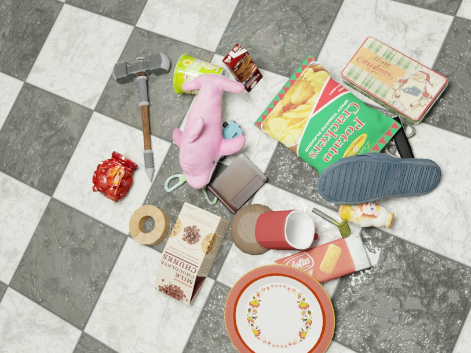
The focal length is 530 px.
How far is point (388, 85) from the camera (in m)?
1.129
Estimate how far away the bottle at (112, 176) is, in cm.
127.5
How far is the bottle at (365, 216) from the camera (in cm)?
110.4
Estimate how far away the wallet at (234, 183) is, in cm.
121.4
